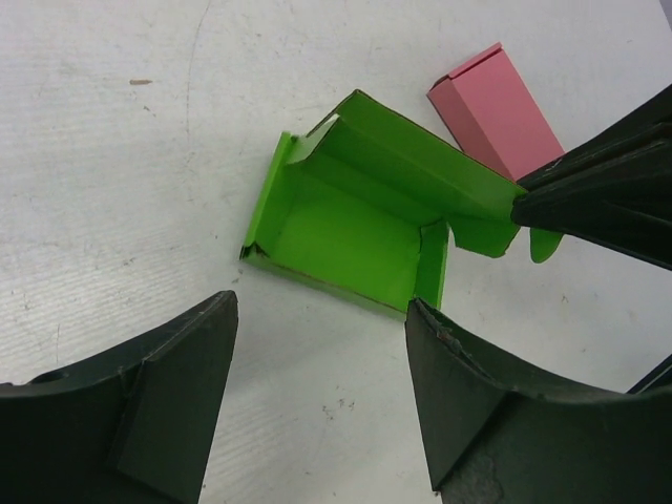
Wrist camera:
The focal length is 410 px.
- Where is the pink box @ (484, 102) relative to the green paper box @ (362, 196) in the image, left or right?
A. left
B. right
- B
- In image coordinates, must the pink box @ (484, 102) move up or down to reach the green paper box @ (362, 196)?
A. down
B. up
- A
